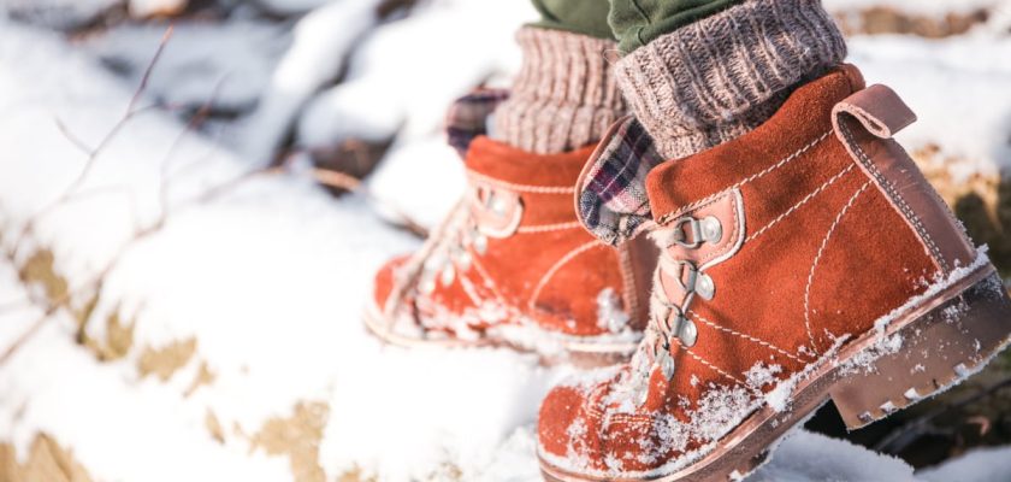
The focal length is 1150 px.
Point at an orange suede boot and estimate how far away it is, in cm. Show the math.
Location: (518, 268)
Edge pixels: (383, 268), (652, 268)
Apparent span = 652 − 383 = 269 px
Actual span ≈ 18.8 cm
Depth = focal length × actual span ÷ apparent span = 1150 × 18.8 ÷ 269 = 80.4 cm
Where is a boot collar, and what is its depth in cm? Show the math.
Location: (702, 176)
Edge pixels: (579, 212), (863, 84)
Apparent span = √((863 − 579)² + (212 − 84)²) = 312 px
Actual span ≈ 17.7 cm
Depth = focal length × actual span ÷ apparent span = 1150 × 17.7 ÷ 312 = 65.2 cm
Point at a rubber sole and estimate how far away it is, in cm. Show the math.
Location: (548, 358)
Edge pixels: (365, 324), (630, 356)
Apparent span = √((630 − 365)² + (356 − 324)²) = 267 px
Actual span ≈ 18.5 cm
Depth = focal length × actual span ÷ apparent span = 1150 × 18.5 ÷ 267 = 79.7 cm
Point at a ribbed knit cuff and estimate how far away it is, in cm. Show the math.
Location: (559, 93)
Edge pixels: (525, 150), (593, 37)
Apparent span = √((593 − 525)² + (150 − 37)²) = 132 px
Actual span ≈ 9.0 cm
Depth = focal length × actual span ÷ apparent span = 1150 × 9.0 ÷ 132 = 78.4 cm
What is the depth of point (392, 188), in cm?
120.2
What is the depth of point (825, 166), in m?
0.64
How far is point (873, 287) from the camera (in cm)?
63.5
